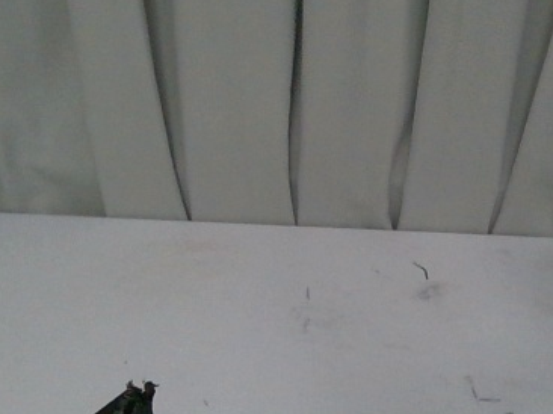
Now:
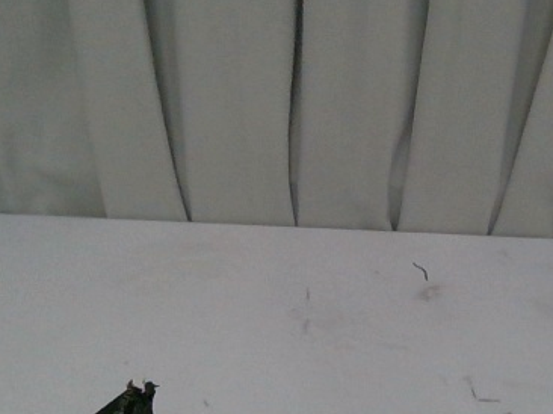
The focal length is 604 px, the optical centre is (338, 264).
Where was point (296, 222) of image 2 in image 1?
[297, 221]
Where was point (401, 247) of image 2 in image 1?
[401, 246]
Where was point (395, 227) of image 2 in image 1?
[395, 226]
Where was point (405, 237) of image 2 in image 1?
[406, 236]
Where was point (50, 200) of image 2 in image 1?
[50, 199]
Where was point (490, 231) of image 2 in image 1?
[490, 230]
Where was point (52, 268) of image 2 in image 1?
[51, 267]
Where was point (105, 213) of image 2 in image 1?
[104, 212]
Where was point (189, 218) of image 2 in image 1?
[189, 217]
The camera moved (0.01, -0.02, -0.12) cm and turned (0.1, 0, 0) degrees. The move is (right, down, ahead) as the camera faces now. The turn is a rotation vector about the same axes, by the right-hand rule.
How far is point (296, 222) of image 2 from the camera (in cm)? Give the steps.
Match in image 1: (297, 221)
Lens distortion: small
With the camera's turn undone = (297, 221) rotated by (-0.1, 0, 0) degrees = (297, 222)
Parallax in x = 297 - 296 = 1 px, too small to triangulate
Depth ≈ 70.5 cm
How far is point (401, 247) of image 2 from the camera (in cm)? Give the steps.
Match in image 1: (401, 246)
Lens distortion: small
With the camera's turn undone = (401, 246) rotated by (-0.1, 0, 0) degrees = (401, 247)
Parallax in x = 401 - 401 = 0 px, too small to triangulate
Depth ≈ 67.7 cm
